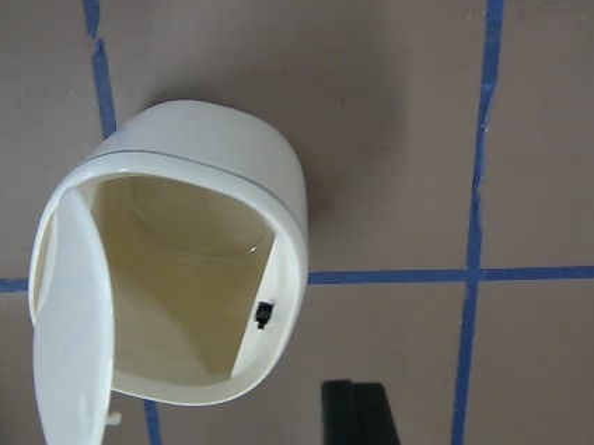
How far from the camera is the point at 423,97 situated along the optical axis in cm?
40.3

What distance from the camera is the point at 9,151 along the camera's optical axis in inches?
16.86

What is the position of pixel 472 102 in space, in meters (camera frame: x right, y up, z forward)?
(0.111, 0.076, 0.403)

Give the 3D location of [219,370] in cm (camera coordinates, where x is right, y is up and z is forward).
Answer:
(-4.2, -8.0, 36.0)

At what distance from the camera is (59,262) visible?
0.960ft

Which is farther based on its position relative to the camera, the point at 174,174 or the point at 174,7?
the point at 174,7

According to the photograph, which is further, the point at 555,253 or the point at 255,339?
the point at 555,253

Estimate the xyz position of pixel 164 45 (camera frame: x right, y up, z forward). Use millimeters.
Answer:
(-81, 109, 394)

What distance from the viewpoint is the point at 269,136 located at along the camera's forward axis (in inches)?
15.08

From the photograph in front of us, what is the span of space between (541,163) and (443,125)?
71 mm

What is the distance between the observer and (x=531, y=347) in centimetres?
48.4

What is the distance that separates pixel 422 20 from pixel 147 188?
207 millimetres

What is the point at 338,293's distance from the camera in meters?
0.468

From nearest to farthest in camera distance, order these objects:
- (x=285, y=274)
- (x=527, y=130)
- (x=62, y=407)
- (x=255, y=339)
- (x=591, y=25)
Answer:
(x=62, y=407) → (x=285, y=274) → (x=255, y=339) → (x=591, y=25) → (x=527, y=130)

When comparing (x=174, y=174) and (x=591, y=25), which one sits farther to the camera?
(x=591, y=25)

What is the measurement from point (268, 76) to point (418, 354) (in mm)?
236

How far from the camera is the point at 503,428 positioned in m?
0.519

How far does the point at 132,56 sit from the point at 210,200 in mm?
105

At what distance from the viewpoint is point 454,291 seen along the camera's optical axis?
0.465 meters

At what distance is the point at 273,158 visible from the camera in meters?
0.354

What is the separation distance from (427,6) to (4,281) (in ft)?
1.143

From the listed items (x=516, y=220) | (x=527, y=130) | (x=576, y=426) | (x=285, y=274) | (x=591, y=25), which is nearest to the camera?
(x=285, y=274)

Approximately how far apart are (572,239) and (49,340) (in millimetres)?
337
